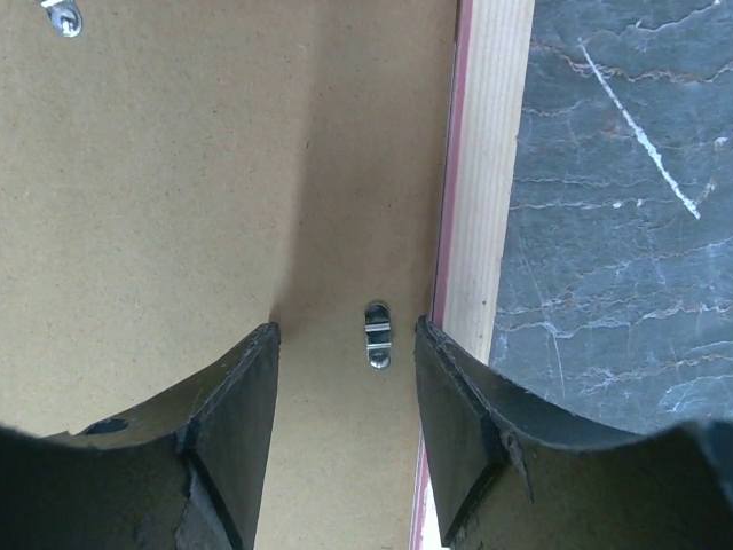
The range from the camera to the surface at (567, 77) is 144 mm.
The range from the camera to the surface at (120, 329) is 152 mm.
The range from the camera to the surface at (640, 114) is 149 mm.
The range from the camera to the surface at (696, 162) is 155 mm.
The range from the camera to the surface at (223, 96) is 137 mm.
